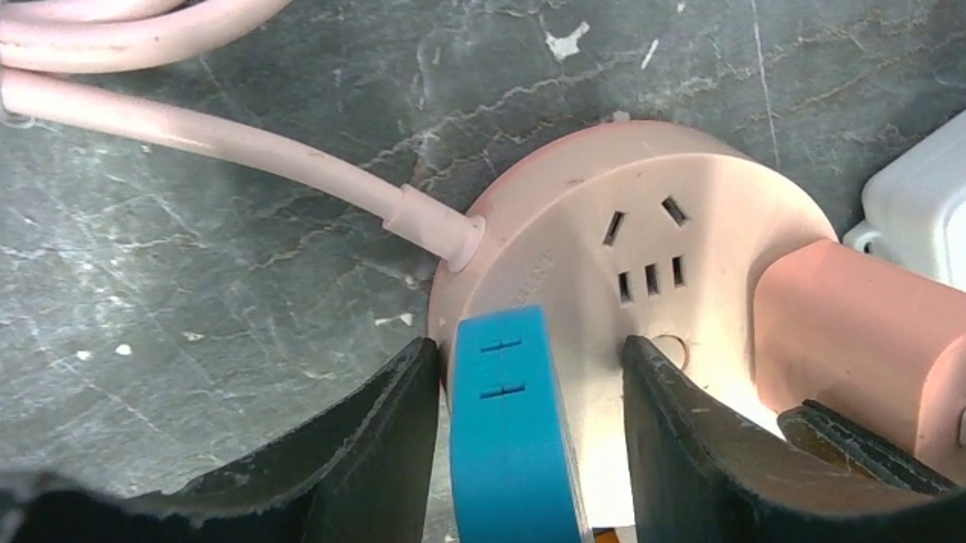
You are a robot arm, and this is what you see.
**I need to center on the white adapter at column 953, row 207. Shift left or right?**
Easy: right.

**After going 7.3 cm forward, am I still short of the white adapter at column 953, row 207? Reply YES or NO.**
NO

